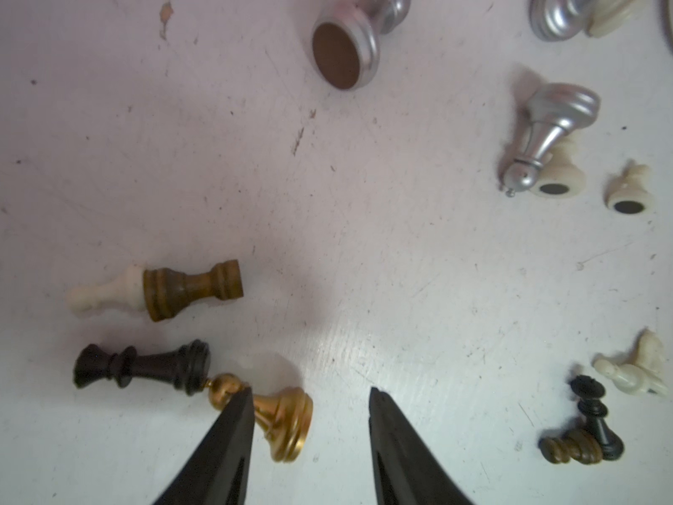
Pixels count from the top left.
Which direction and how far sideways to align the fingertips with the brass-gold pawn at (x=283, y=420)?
left 1.0 cm
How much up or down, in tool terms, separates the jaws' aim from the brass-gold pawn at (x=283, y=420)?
down 1.7 cm
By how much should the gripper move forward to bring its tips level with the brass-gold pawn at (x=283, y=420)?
0.7 cm
